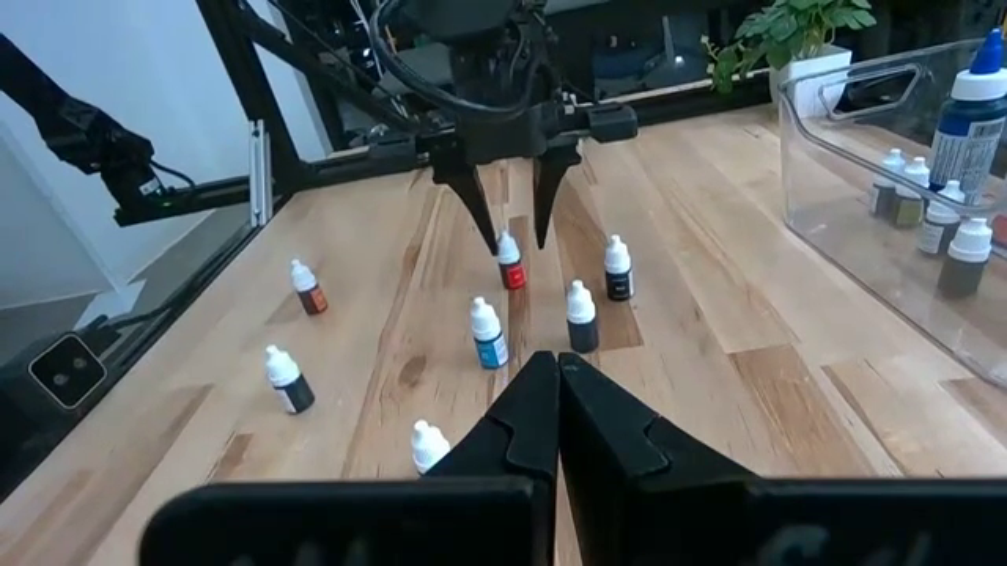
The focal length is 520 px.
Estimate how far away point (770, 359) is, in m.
0.295
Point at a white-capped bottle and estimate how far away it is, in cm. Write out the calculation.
Position in the image: (620, 290)
Endpoints: (616, 234), (620, 300)
Size in the image = √((620 - 616)² + (300 - 234)²) = 66 px
Actual size ≈ 4.8 cm
Depth = focal length × actual size / size in the image = 520 × 4.8 / 66 = 37.8 cm
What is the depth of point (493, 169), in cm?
67.6
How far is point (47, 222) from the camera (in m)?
2.235
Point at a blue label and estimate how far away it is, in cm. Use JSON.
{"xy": [491, 348], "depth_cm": 32.8}
